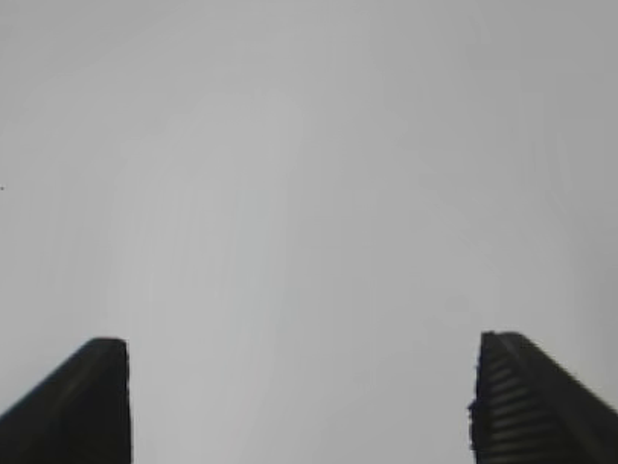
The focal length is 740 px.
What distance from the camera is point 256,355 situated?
37.9 centimetres

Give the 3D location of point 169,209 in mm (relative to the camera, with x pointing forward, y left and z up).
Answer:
(429, 80, 13)

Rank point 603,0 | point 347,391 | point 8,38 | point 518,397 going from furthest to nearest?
1. point 603,0
2. point 8,38
3. point 347,391
4. point 518,397

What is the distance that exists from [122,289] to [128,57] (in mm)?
182

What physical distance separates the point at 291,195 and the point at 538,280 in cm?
15.0

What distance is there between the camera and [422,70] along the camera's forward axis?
0.52 m

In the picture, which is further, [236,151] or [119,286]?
[236,151]

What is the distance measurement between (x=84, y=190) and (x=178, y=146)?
63 mm

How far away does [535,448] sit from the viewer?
95mm

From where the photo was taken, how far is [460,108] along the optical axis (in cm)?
50.0

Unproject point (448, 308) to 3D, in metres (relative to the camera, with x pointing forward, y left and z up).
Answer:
(0.407, -0.076, -0.042)

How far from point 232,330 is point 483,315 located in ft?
0.45

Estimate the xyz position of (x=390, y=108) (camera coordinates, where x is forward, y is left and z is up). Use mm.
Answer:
(494, -54, 82)

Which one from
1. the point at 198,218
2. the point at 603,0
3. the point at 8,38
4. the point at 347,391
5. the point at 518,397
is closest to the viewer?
the point at 518,397

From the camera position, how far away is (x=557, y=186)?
467 mm

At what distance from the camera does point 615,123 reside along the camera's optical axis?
1.658 ft

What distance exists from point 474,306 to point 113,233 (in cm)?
20.3

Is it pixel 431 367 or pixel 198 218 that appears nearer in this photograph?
pixel 431 367

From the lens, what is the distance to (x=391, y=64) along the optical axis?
1.704ft

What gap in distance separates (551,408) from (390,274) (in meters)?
0.32

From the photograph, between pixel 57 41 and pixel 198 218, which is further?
pixel 57 41

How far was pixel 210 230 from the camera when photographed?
42.2 centimetres

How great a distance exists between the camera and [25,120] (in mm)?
458
